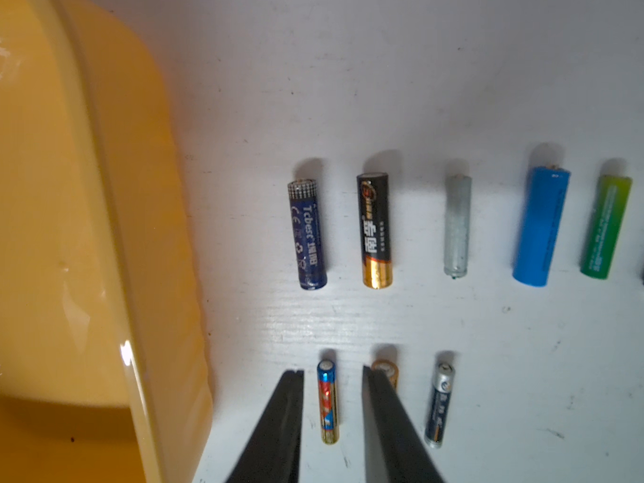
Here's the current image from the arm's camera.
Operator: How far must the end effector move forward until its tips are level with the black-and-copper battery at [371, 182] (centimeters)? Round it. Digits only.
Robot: 6
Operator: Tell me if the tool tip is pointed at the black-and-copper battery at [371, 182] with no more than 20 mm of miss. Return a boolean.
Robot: false
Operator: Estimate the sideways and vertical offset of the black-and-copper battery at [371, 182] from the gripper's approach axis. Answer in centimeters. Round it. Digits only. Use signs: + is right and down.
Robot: 2, -4
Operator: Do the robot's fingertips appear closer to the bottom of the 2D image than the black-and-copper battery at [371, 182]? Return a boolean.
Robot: true
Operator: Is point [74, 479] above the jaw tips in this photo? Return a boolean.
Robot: false
